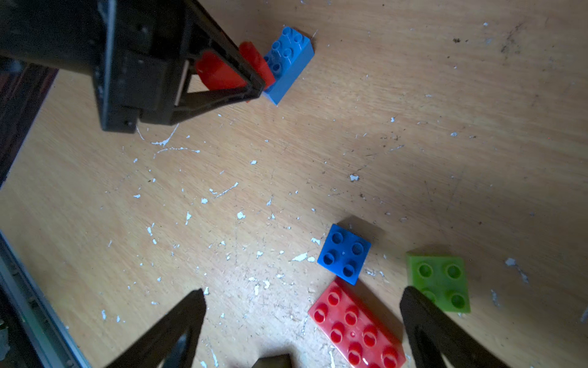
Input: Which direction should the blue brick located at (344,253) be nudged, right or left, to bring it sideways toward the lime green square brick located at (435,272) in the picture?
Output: right
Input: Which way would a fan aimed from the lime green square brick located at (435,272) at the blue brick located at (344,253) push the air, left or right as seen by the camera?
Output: left
